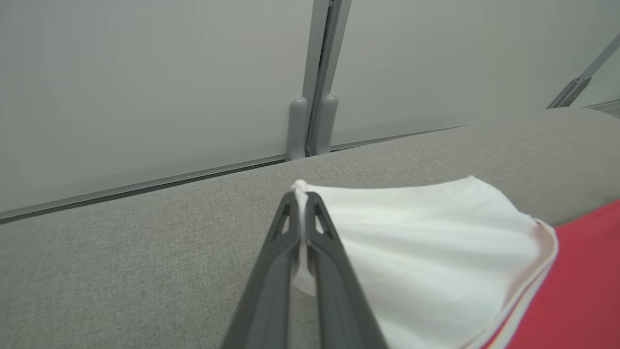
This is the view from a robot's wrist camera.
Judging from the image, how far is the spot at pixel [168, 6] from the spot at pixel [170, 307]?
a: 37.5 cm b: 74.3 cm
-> a
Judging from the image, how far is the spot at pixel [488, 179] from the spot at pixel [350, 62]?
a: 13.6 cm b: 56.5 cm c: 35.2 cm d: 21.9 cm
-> c
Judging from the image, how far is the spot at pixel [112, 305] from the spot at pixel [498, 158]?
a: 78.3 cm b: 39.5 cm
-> b
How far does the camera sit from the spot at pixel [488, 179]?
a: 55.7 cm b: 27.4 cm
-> b
